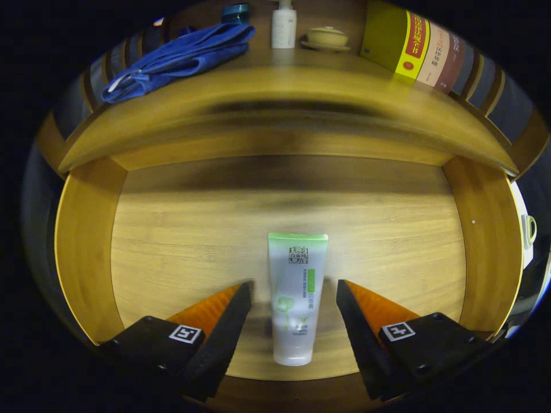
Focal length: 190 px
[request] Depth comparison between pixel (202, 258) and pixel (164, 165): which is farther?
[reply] pixel (164, 165)
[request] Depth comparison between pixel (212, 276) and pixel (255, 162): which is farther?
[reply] pixel (255, 162)
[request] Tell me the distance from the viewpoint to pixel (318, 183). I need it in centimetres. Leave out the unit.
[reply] 20.5
